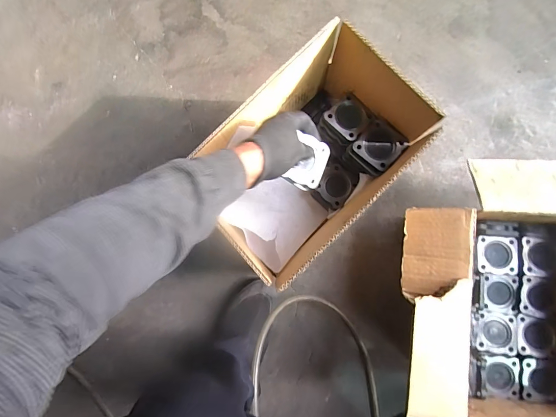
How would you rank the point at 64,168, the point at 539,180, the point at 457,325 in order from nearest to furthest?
the point at 457,325, the point at 539,180, the point at 64,168

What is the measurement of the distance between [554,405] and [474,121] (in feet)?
1.759

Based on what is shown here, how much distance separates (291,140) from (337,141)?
0.701ft

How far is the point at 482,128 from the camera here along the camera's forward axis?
0.678m

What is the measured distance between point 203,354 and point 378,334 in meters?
0.360

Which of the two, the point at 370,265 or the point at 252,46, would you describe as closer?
the point at 370,265

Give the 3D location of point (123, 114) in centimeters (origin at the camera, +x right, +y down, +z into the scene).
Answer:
(-36.5, -22.3, 74.8)

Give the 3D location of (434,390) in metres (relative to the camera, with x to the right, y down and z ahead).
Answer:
(0.221, 0.258, 0.447)

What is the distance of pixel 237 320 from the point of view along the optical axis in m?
0.618

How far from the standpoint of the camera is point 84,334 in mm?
232

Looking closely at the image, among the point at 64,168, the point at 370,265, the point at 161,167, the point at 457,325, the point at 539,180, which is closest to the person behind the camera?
the point at 161,167

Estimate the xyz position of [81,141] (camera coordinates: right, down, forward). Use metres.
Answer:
(-0.462, -0.157, 0.743)

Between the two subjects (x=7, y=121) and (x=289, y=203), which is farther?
(x=7, y=121)

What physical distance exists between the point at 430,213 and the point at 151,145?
1.993 ft

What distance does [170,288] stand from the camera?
0.689 meters

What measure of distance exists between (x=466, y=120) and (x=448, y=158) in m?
0.094

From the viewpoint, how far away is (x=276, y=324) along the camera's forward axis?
2.141 ft

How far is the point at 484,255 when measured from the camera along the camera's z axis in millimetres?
577

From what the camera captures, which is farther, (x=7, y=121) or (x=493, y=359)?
(x=7, y=121)

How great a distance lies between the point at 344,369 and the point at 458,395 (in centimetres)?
22.5

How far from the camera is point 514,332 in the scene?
556 mm

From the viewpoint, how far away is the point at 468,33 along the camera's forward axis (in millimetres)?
706

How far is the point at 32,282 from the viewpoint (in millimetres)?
198
